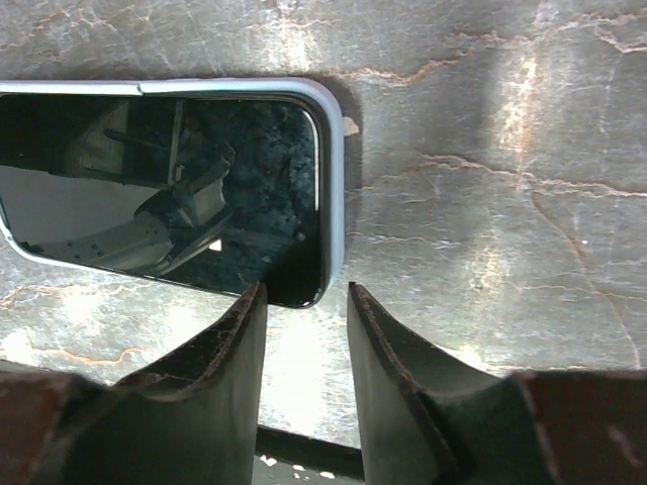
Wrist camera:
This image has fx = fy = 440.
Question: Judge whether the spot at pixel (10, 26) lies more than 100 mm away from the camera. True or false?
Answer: True

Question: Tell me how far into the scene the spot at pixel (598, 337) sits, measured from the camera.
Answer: 150 mm.

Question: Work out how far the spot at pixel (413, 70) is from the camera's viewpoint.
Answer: I'd estimate 128 mm.

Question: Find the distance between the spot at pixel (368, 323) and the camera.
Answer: About 108 mm from the camera.

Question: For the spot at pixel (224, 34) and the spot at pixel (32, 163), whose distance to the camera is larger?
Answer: The spot at pixel (32, 163), it's more distant.

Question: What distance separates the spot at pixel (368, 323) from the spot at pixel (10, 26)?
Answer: Around 167 mm, point to point.

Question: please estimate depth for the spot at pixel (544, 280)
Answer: Around 146 mm.

